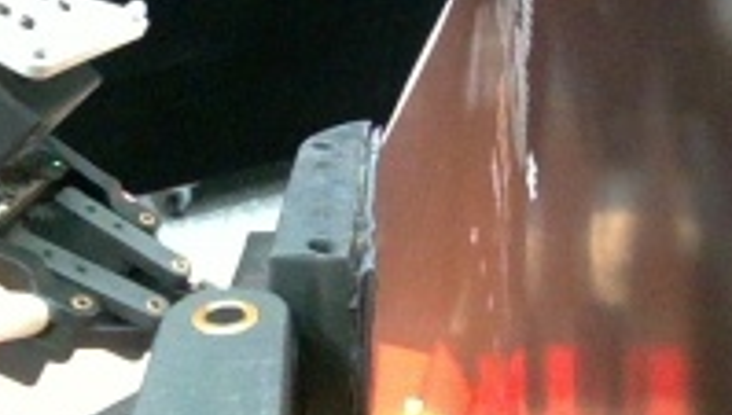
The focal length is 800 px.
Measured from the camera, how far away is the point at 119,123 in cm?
140.6

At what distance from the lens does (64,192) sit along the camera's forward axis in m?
0.268

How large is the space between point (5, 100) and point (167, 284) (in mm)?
80

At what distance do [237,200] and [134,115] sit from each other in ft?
1.304

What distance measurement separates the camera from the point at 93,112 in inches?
53.79

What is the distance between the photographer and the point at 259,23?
56.59 inches

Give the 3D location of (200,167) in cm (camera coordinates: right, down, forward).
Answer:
(-31.7, -8.0, 154.7)

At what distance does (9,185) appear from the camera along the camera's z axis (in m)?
0.246

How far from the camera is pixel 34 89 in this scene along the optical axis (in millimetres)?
235

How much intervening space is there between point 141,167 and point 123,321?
4.195 ft

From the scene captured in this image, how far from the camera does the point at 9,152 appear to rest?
0.769ft

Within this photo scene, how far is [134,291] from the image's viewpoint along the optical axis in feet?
0.839

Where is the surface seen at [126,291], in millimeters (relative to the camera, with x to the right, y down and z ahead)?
(-74, 26, 253)

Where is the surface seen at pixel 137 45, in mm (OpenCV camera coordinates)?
(-384, -274, 1341)

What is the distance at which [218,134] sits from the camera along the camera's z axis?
1524 millimetres
